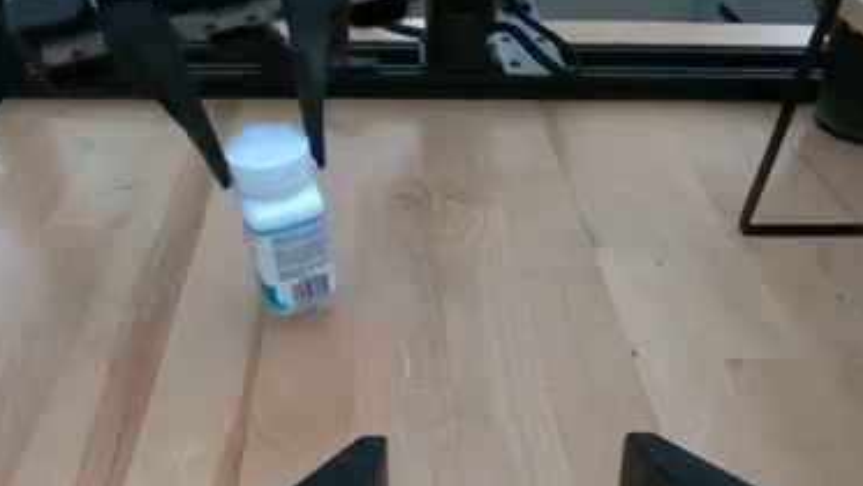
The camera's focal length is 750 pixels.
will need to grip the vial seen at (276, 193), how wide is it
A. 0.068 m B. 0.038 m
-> B
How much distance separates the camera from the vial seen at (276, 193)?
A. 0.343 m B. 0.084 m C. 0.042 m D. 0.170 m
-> A
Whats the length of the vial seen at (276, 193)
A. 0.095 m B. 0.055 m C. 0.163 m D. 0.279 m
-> A
